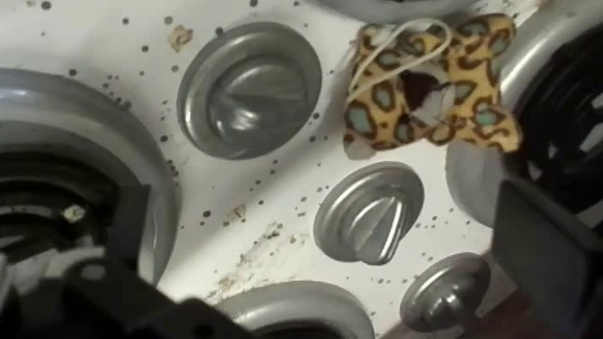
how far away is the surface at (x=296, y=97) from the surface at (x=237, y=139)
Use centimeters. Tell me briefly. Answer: approx 3 cm
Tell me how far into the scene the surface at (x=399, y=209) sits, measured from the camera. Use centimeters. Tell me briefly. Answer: Roughly 29 cm.
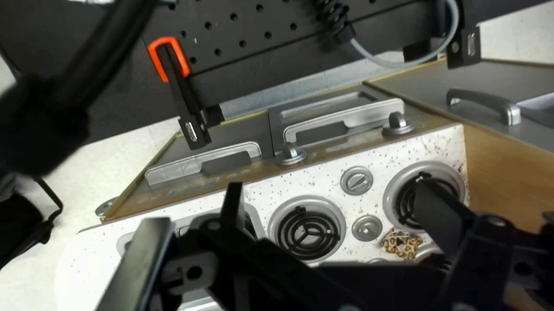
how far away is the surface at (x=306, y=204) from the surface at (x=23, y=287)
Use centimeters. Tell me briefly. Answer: approx 145 cm
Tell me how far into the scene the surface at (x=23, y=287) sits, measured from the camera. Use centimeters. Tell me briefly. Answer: Roughly 134 cm.
